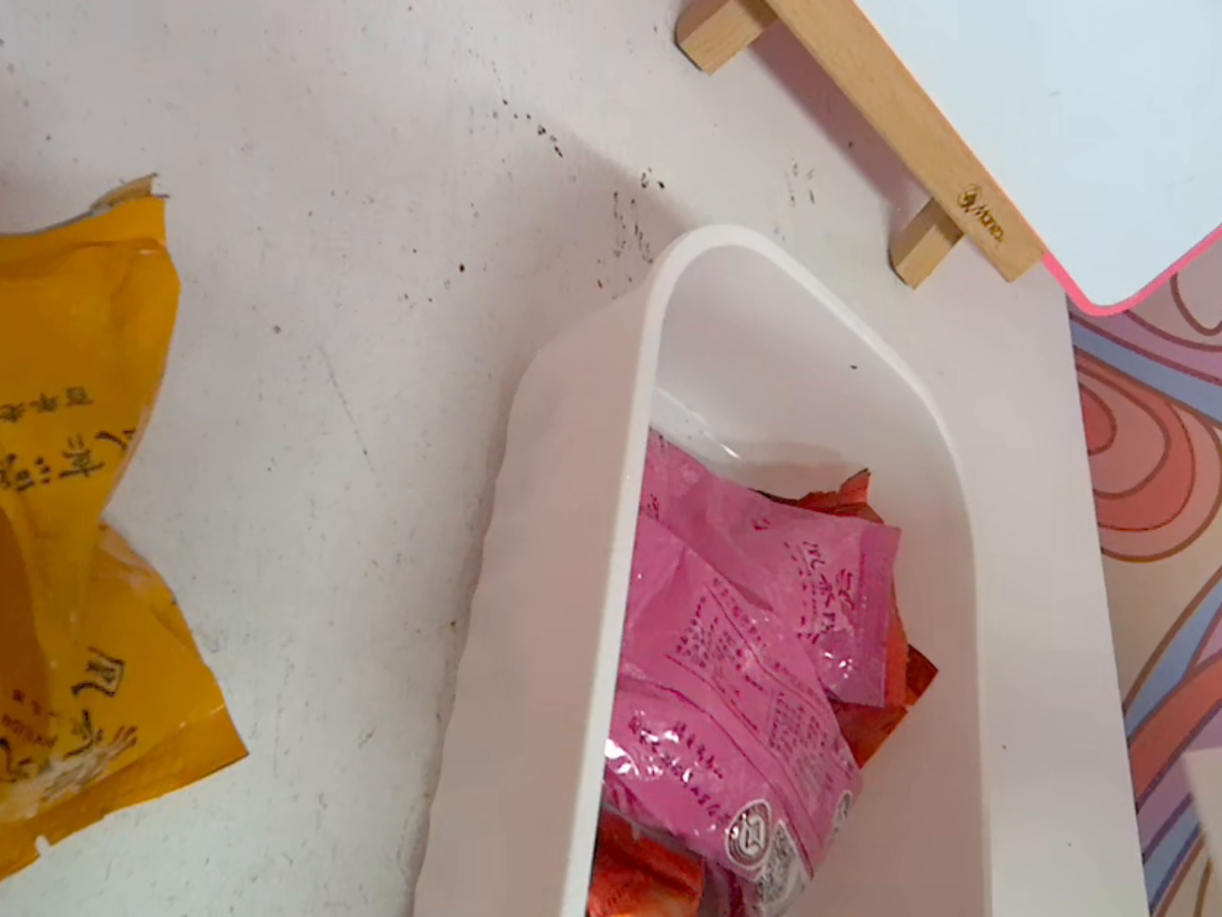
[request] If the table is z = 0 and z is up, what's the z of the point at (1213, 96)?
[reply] 12.9 cm
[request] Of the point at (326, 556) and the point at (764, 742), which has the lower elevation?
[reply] the point at (326, 556)
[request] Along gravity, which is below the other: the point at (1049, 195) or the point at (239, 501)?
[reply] the point at (239, 501)
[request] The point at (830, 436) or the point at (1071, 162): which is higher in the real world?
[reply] the point at (1071, 162)
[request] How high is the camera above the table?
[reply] 19.9 cm
